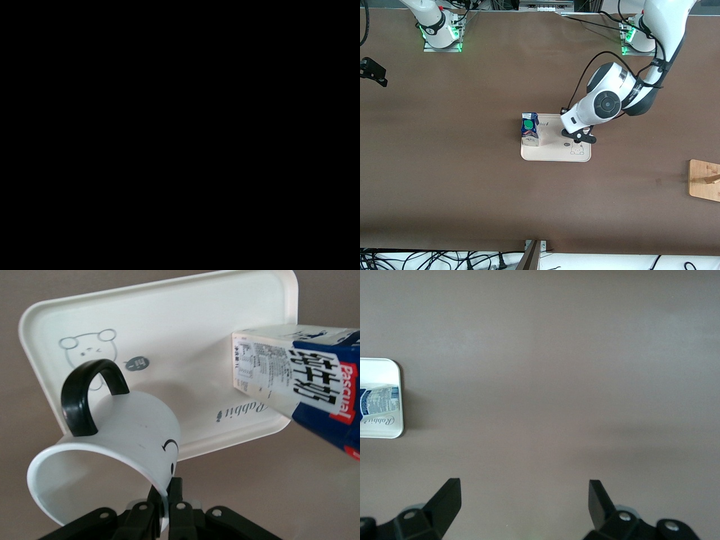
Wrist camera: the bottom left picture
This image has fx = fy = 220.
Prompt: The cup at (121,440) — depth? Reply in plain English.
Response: In this image, the depth of the cup at (121,440) is roughly 0.121 m.

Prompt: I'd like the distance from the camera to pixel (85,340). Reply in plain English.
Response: The picture puts pixel (85,340) at a depth of 0.234 m.

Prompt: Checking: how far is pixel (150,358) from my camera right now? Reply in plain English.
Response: From where the picture was taken, pixel (150,358) is about 0.256 m away.

